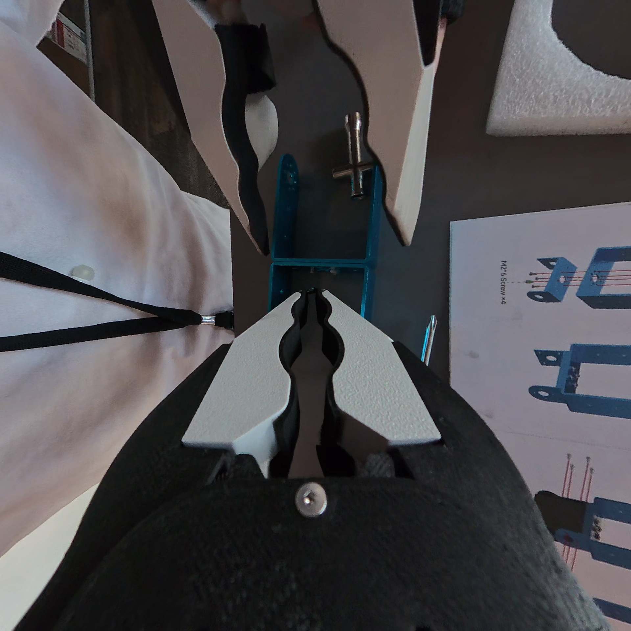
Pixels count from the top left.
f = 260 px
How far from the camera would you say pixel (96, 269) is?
19.4 centimetres
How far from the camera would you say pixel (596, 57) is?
11.8 centimetres
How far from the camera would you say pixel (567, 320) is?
12.3 centimetres
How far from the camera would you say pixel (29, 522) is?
17.6 centimetres
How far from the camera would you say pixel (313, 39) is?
16.4 centimetres
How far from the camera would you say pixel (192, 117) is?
11.2 centimetres
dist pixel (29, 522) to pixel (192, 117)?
26.9 centimetres
